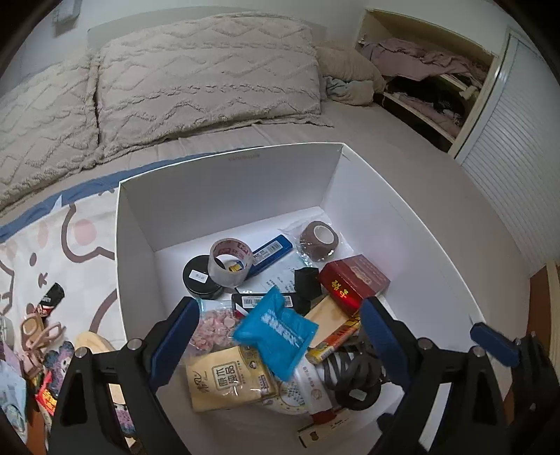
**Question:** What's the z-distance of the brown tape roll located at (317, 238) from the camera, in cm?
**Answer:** ~25.8 cm

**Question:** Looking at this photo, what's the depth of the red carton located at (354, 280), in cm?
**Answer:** ~20.2 cm

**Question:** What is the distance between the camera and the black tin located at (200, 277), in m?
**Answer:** ~0.218 m

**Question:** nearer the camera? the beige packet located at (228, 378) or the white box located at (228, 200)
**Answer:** the beige packet

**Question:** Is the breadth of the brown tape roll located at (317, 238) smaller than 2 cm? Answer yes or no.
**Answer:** no

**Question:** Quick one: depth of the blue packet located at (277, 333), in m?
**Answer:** ~0.175 m

